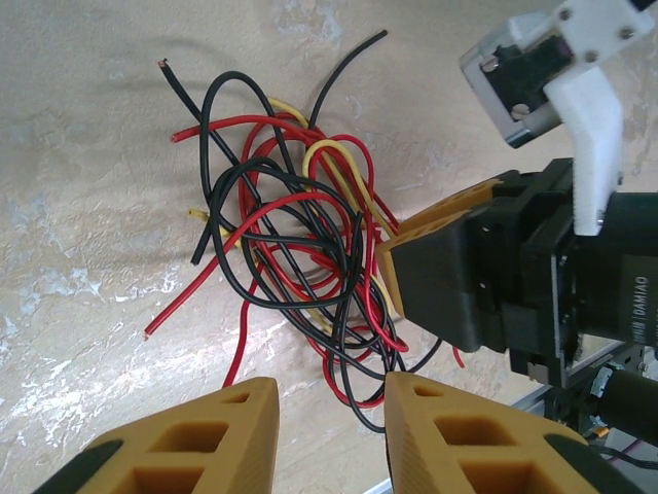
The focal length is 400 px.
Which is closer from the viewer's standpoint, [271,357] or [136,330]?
[136,330]

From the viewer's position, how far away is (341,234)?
0.762 ft

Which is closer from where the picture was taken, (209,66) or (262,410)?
(262,410)

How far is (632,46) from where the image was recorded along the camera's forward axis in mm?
398

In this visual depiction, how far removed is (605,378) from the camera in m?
0.425

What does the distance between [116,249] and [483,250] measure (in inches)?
6.20

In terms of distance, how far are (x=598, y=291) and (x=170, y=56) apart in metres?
0.200

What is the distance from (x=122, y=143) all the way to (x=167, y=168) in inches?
0.82

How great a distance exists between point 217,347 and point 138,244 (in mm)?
67

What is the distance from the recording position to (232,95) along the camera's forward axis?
19.8cm

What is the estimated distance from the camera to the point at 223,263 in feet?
0.525

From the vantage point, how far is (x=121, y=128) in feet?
0.572

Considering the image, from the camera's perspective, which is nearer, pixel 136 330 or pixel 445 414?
pixel 445 414

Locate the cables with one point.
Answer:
(293, 232)

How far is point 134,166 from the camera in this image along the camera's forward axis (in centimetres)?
17.9

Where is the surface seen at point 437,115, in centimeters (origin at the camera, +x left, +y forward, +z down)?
(-7.6, 27.1, -8.7)

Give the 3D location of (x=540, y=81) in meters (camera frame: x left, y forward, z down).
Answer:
(-0.070, 0.128, -0.053)

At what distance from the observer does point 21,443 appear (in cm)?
17.0
